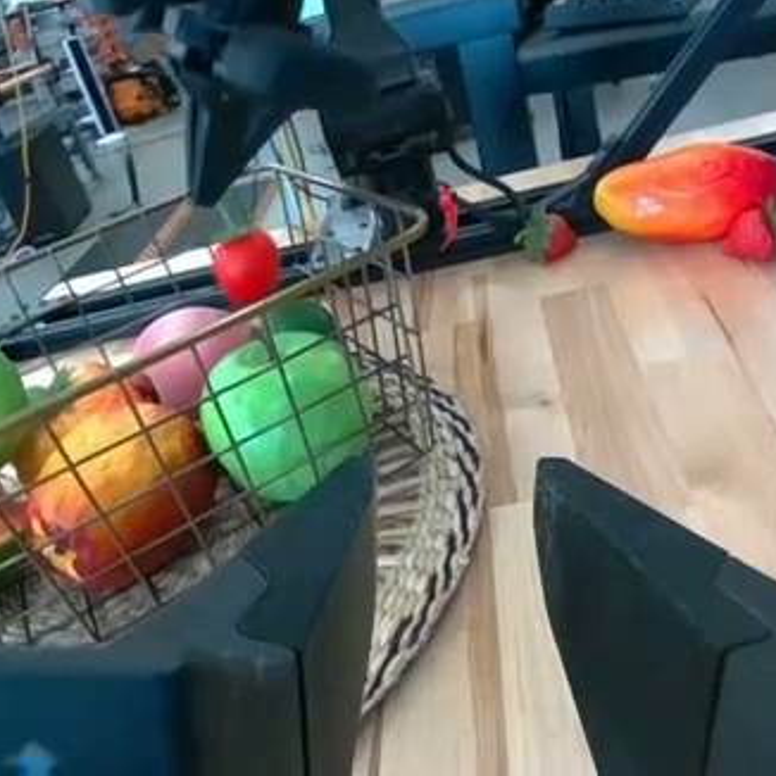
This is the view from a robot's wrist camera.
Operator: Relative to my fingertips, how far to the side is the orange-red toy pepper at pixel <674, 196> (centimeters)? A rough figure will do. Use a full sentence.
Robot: The horizontal offset in the image from the tool tip to the orange-red toy pepper at pixel <674, 196> is 18 cm right.
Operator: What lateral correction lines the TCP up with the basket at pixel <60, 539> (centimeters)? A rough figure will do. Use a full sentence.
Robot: The off-center distance of the basket at pixel <60, 539> from the gripper centerline is 15 cm left.
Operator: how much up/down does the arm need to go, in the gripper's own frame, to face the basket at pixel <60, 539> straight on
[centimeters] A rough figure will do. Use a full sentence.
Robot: The TCP, moving up or down in the tool frame to center on the basket at pixel <60, 539>, needs to go 13 cm down.
